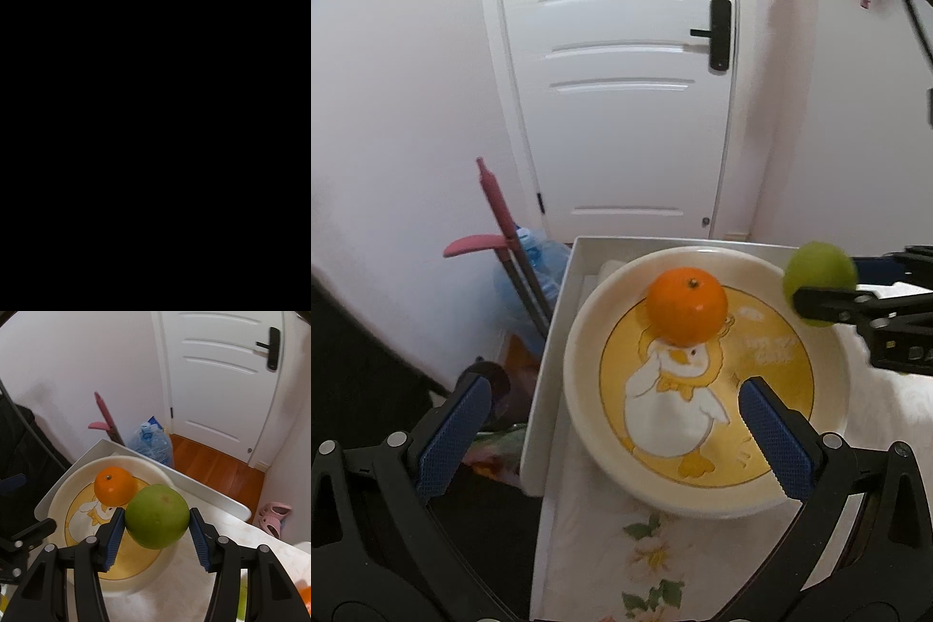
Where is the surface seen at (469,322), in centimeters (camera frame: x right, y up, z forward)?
(-46.7, -4.1, 82.5)

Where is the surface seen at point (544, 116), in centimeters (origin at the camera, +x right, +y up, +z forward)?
(-27.8, 69.4, 86.1)

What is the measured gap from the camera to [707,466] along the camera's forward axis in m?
0.159

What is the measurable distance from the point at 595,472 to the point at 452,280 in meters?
0.742

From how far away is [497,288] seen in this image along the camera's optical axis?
0.804 metres

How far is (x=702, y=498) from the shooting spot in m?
0.136

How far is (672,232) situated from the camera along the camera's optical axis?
129.2 centimetres

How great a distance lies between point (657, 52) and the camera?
656 mm

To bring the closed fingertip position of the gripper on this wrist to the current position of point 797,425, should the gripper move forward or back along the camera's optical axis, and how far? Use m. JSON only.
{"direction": "back", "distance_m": 0.059}

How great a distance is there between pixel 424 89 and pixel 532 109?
476mm

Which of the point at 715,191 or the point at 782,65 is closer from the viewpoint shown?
the point at 782,65

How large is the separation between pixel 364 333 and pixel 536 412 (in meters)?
0.268

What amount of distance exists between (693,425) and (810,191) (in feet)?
2.739

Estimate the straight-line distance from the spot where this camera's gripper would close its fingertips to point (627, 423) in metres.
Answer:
0.065

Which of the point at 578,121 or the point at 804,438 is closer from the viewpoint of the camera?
the point at 804,438

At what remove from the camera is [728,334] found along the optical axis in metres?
0.216

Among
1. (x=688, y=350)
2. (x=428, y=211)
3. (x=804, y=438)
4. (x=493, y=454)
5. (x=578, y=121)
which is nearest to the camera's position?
(x=804, y=438)

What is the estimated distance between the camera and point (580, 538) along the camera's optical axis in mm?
136

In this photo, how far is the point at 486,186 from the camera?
0.950 ft

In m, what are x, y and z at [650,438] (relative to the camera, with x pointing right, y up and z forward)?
(0.018, -0.080, 0.172)

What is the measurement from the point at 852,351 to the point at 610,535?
0.241 metres

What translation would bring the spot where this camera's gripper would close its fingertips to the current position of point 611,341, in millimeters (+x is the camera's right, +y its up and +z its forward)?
(-5, 5, 79)

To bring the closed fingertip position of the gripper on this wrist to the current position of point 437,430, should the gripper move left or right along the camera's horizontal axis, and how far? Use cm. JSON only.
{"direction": "left", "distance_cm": 5.1}

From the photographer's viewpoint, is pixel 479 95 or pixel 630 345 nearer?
pixel 630 345

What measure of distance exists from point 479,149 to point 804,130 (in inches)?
39.88

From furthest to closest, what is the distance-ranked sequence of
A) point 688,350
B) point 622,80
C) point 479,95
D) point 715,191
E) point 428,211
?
1. point 715,191
2. point 622,80
3. point 479,95
4. point 428,211
5. point 688,350

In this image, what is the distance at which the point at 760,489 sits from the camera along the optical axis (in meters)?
0.134
